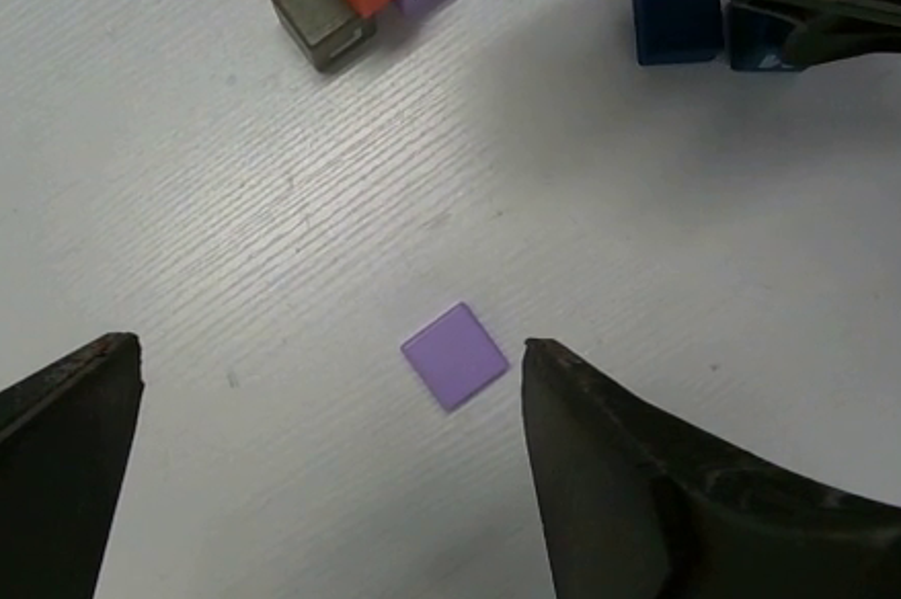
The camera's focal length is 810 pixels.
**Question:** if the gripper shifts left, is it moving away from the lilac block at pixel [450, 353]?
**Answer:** yes

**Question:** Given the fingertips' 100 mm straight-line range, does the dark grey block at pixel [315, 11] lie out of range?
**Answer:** yes

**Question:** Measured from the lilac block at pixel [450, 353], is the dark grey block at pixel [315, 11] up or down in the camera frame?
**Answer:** up

